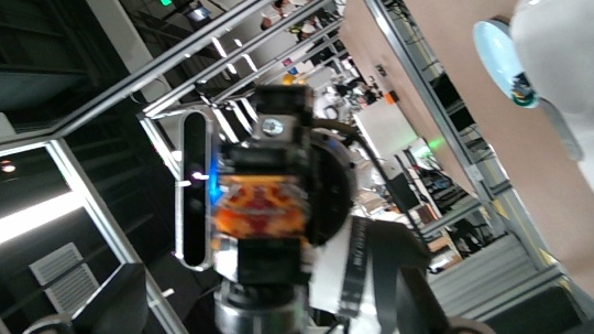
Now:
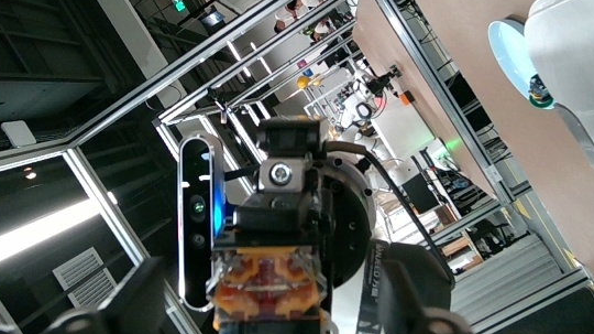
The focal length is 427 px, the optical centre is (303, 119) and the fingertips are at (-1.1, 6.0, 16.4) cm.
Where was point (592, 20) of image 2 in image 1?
[575, 16]
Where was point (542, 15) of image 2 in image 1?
[529, 13]
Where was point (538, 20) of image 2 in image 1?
[524, 17]
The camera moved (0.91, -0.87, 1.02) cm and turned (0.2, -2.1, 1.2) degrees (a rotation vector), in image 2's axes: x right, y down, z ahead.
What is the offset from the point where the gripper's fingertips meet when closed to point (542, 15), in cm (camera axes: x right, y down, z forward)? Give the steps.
In image 1: (529, 13)
Lens distortion: small
Corrected for the turn = (529, 13) rotated by (-0.2, 2.1, -1.2) degrees = (547, 7)
Parallax in y = 7 - 15 = -8 px, too small to triangulate
Estimated depth ≈ 30.0 cm
Right of the camera ≈ 17.0 cm
Down from the camera ≈ -7.4 cm
Offset = (right, down, depth) - fingertips = (17.0, -7.4, 30.0) - (-1.1, 6.0, 16.4) = (18.1, -13.4, 13.6) cm
Is that point where the fingertips would close? no
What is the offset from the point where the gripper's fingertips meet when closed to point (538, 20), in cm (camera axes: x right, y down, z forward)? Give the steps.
In image 1: (524, 17)
Lens distortion: small
Corrected for the turn = (524, 17) rotated by (-0.2, 2.1, -1.2) degrees = (542, 12)
Parallax in y = 12 - 20 = -8 px, too small to triangulate
Estimated depth ≈ 30.9 cm
Right of the camera ≈ 17.2 cm
Down from the camera ≈ -7.3 cm
Offset = (right, down, depth) - fingertips = (17.2, -7.3, 30.9) - (-1.1, 6.0, 16.4) = (18.3, -13.3, 14.5) cm
Is that point where the fingertips would close? no
